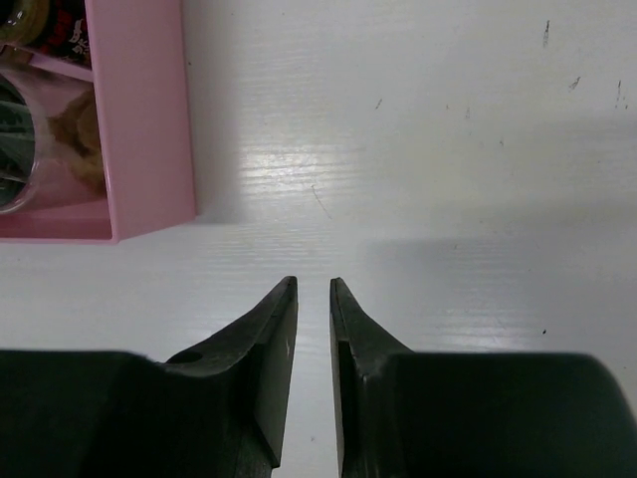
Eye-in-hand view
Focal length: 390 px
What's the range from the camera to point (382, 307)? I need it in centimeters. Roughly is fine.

About 23 cm

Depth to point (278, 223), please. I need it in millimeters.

About 232 mm

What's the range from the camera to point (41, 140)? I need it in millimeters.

About 155 mm

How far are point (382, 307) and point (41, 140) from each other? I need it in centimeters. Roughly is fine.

About 18 cm

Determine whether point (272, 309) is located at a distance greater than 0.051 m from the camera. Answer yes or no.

Yes

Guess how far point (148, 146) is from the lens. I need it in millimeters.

About 193 mm

